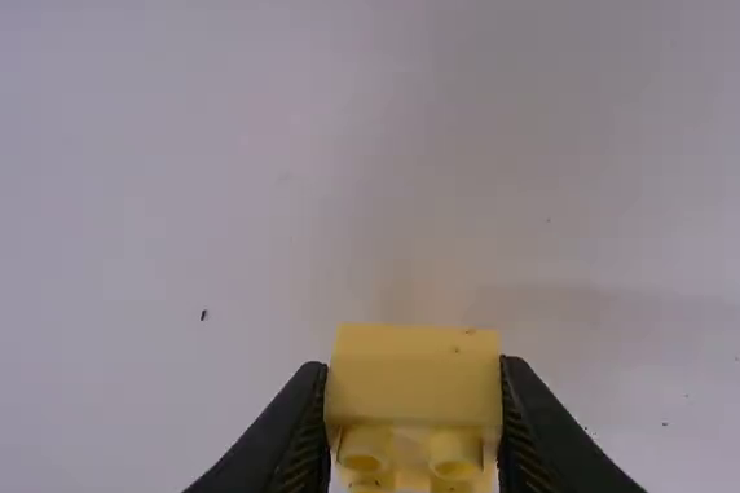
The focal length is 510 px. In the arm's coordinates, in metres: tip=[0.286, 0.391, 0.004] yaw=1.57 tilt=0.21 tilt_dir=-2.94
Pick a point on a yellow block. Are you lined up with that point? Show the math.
Yellow block: pixel (412, 394)
Going straight down, the gripper lands at: (419, 388)
Offset right in the image ~ -0.001 m
Offset up in the image ~ 0.003 m
Image right, in the arm's axes = (cos(yaw), sin(yaw)) = (cos(1.57), sin(1.57)) = (0.001, 1.000)
Image up, in the arm's axes = (-sin(yaw), cos(yaw)) = (-1.000, 0.001)
Move = offset right * image right + offset up * image up = -0.001 * (0.001, 1.000) + 0.003 * (-1.000, 0.001) = (-0.003, -0.001) m
Goal = tip + move = (0.286, 0.391) + (-0.003, -0.001) = (0.283, 0.390) m
Length of the move = sqrt((-0.003)**2 + (-0.001)**2) = 0.003 m
Lined up (within 0.02 m)? 0.003 < 0.02, so yes
